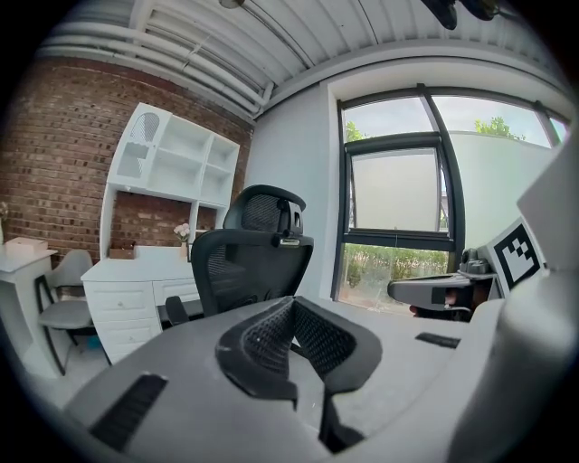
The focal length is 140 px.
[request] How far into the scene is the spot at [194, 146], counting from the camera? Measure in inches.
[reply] 41.1 in
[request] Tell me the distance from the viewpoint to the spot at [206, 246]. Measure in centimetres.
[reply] 29.1 cm
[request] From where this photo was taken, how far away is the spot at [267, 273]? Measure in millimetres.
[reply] 489 mm
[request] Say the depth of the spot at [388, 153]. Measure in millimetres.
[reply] 1001 mm
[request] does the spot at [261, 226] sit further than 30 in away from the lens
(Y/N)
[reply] N
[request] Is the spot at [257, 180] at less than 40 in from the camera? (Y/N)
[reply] N
